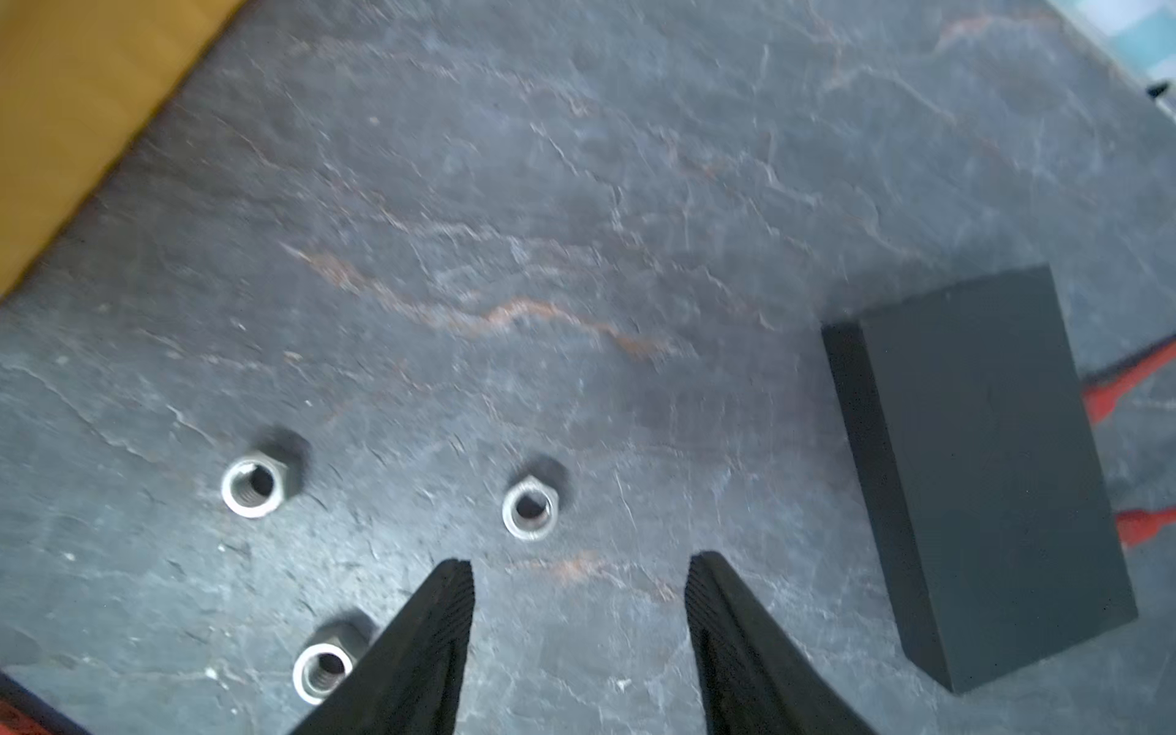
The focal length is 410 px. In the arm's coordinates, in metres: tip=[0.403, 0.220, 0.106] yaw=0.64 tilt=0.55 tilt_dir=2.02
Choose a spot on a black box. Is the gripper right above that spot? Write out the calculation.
Black box: at (953, 369)
Spot straight below the gripper: (558, 496)
Offset right in the image ≈ 0.174 m
Offset up in the image ≈ 0.054 m
Image right, in the arm's axes = (cos(yaw), sin(yaw)) = (cos(0.64), sin(0.64)) = (0.802, 0.597)
Image up, in the arm's axes = (-sin(yaw), cos(yaw)) = (-0.597, 0.802)
Move = offset right * image right + offset up * image up = 0.174 * (0.802, 0.597) + 0.054 * (-0.597, 0.802) = (0.107, 0.147) m
Target = tip + move = (0.403, 0.220) + (0.107, 0.147) = (0.510, 0.367) m
Length of the move = sqrt(0.107^2 + 0.147^2) = 0.182 m
Lined up (within 0.02 m)? 0.182 >= 0.02, so no
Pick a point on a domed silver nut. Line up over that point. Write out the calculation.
Domed silver nut: at (337, 647)
Spot straight below the gripper: (558, 496)
Offset right in the image ≈ -0.092 m
Offset up in the image ≈ -0.056 m
Image right, in the arm's axes = (cos(yaw), sin(yaw)) = (cos(0.64), sin(0.64)) = (0.802, 0.597)
Image up, in the arm's axes = (-sin(yaw), cos(yaw)) = (-0.597, 0.802)
Move = offset right * image right + offset up * image up = -0.092 * (0.802, 0.597) + (-0.056) * (-0.597, 0.802) = (-0.040, -0.100) m
Target = tip + move = (0.403, 0.220) + (-0.040, -0.100) = (0.363, 0.120) m
Length of the move = sqrt((-0.040)^2 + (-0.100)^2) = 0.108 m
Lined up to begin with (within 0.02 m)? 0.108 >= 0.02, so no
